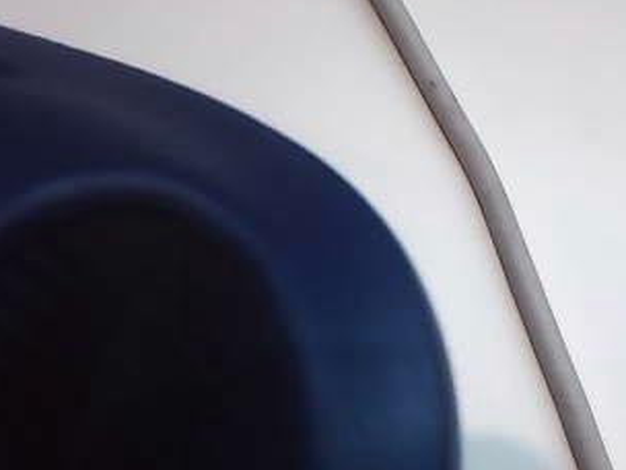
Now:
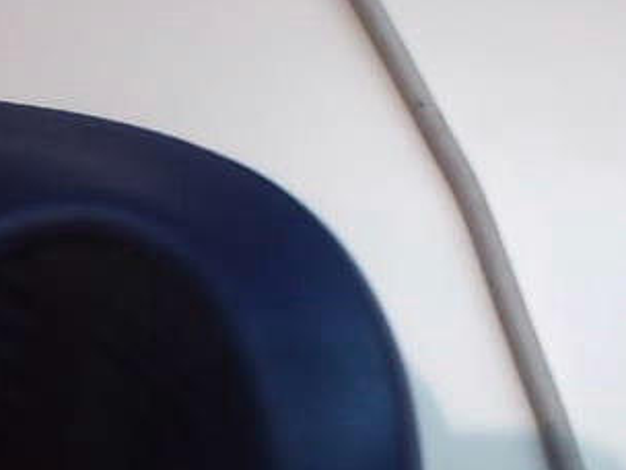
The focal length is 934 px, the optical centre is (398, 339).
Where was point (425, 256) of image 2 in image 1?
[437, 239]
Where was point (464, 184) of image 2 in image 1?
[477, 165]
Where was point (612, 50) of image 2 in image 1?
out of view
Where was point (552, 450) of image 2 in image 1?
[573, 439]
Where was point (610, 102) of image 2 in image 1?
out of view
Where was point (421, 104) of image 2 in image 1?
[431, 81]
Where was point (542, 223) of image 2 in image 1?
[558, 208]
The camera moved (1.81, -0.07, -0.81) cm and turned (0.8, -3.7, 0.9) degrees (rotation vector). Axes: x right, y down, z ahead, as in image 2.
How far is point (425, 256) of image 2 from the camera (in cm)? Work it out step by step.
Same point in image 1: (437, 239)
Lens distortion: small
With the camera's turn undone = (437, 239) rotated by (-0.8, 3.7, -0.9) degrees = (496, 251)
Parallax in x = 496 − 425 = 71 px
Pixels from centre = 496 − 398 = 98 px
Depth = (focal length × move right − pixels from centre × move ahead) ÷ parallax = (934 × 1.81 − 98 × (-0.81)) ÷ 71 = (1690.54 − (-79.38)) ÷ 71 = 1769.92 ÷ 71 = 24.9 cm
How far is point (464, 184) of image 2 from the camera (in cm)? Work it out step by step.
Same point in image 1: (477, 165)
Lens distortion: small
With the camera's turn undone = (477, 165) rotated by (-0.8, 3.7, -0.9) degrees = (535, 176)
Parallax in x = 535 − 464 = 71 px
Pixels from centre = 535 − 398 = 137 px
Depth = (focal length × move right − pixels from centre × move ahead) ÷ parallax = (934 × 1.81 − 137 × (-0.81)) ÷ 71 = (1690.54 − (-110.97)) ÷ 71 = 1801.51 ÷ 71 = 25.4 cm
